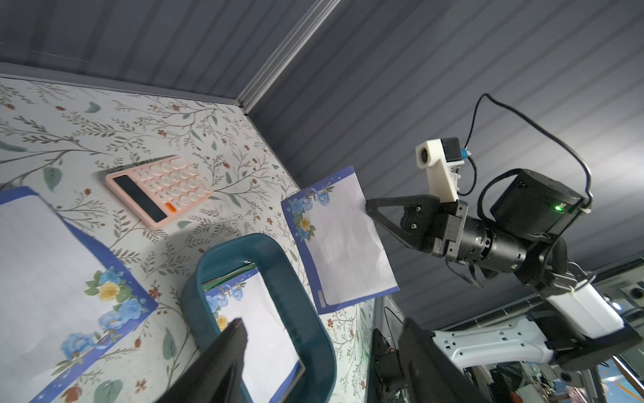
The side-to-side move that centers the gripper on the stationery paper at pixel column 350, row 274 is thirty-seven millimetres right.
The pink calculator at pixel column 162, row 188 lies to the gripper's left.
